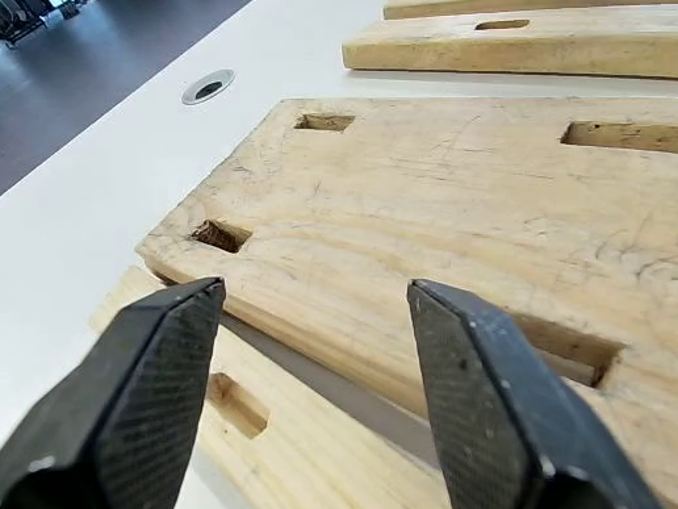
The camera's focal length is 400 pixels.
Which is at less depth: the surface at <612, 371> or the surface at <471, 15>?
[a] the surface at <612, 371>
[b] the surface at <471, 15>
[a]
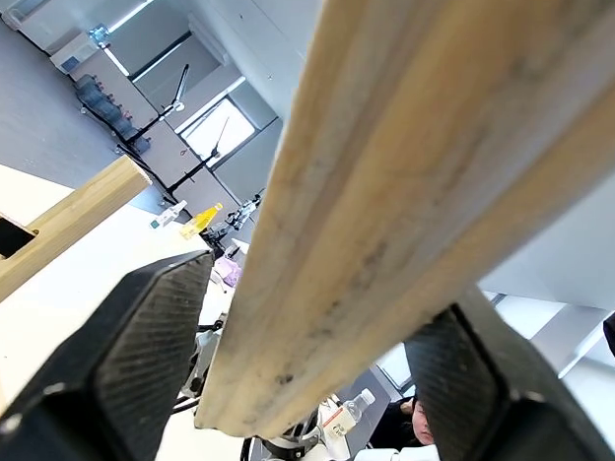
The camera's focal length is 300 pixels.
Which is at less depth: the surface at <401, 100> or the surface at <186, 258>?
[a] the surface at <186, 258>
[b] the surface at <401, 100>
[b]
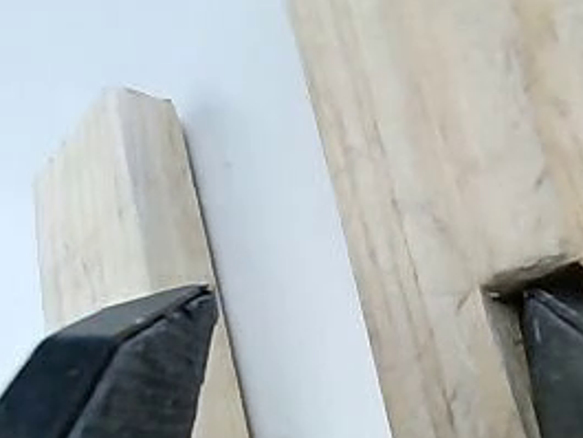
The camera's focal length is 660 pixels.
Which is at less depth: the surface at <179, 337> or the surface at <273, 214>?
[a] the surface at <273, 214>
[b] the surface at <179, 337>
[b]
